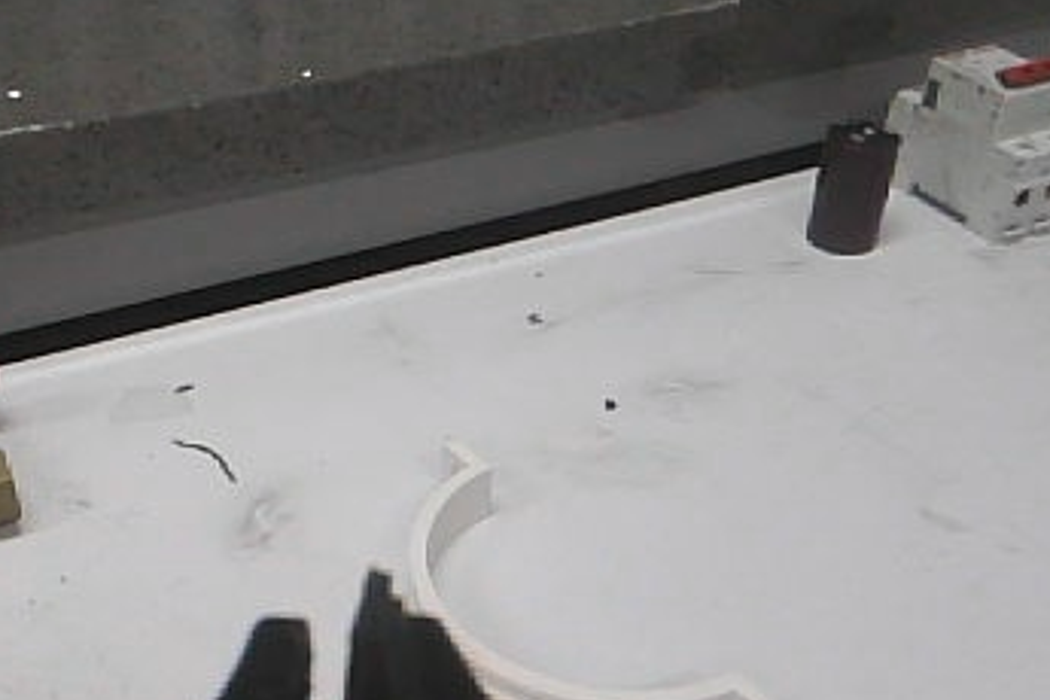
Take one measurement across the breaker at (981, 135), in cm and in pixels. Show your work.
True size ≈ 8.6 cm
Endpoints: (968, 49), (997, 241)
Apparent size = √((997 - 968)² + (241 - 49)²) = 194 px
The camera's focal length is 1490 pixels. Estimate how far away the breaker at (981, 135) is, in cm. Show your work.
Depth = focal length · true size / apparent size = 1490 · 8.6 / 194 = 66.1 cm
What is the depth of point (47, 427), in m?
0.550
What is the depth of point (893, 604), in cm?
47.0
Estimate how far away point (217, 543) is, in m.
0.495
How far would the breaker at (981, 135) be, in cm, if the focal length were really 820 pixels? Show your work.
Depth = focal length · true size / apparent size = 820 · 8.6 / 194 = 36.4 cm
